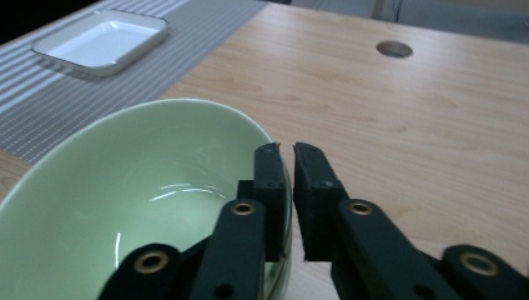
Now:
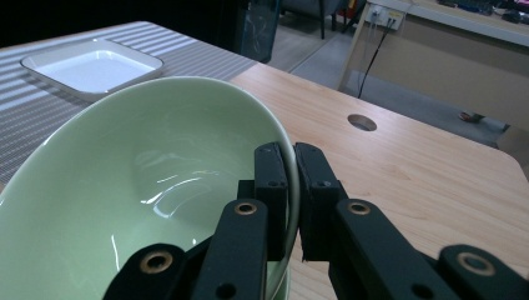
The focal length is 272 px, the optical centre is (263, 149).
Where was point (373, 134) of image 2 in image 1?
[409, 61]
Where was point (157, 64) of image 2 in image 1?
[162, 25]
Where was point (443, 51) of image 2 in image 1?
out of view
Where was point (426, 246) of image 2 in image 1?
[477, 180]
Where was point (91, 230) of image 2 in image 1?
[87, 201]
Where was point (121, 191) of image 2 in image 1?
[112, 159]
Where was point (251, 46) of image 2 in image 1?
out of view
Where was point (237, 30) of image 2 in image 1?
out of view
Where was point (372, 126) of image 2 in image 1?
[407, 52]
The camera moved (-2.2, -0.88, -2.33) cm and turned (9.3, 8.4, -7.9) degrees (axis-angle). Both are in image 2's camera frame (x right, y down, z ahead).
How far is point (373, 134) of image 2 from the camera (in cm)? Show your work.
Same point in image 1: (409, 61)
Lens distortion: small
Without the rotation = (409, 61) rotated by (-9.3, -8.4, 7.9) degrees = (364, 128)
Disparity in x = 364 - 373 = -9 px, too small to triangulate
Depth by eye ≈ 42.5 cm
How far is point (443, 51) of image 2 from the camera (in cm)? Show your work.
Same point in image 1: out of view, so can't triangulate
Depth by eye ≈ 129.6 cm
